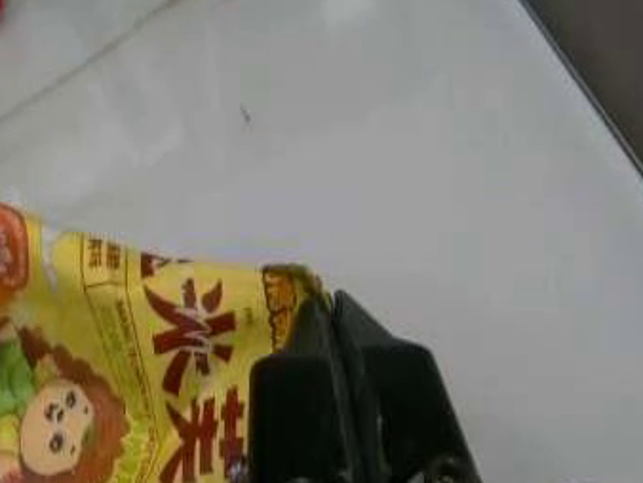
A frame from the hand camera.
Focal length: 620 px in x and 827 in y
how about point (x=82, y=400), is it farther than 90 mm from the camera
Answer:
Yes
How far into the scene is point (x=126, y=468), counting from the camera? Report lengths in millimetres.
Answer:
151
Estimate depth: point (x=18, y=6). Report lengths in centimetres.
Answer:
44.0
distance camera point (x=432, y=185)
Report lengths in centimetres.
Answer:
20.6
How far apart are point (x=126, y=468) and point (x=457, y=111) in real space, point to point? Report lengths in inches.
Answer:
5.7
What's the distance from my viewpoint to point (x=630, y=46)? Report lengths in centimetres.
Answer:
68.7
